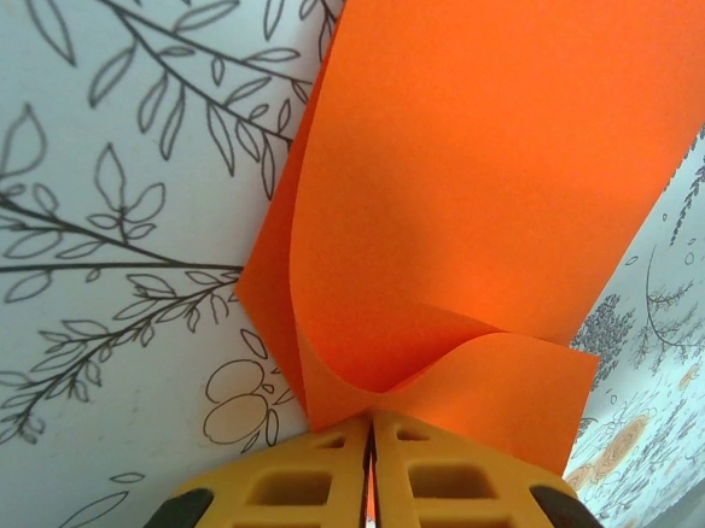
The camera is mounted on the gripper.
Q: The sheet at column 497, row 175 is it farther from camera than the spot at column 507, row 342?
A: No
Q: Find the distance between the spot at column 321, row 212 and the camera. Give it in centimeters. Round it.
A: 6 centimeters
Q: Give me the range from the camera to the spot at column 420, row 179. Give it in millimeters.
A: 70 millimeters
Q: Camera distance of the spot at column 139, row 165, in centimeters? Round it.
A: 5 centimeters
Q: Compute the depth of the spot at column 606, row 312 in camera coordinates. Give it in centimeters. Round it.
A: 14 centimeters
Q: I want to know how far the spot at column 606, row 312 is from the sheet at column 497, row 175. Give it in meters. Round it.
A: 0.08 meters
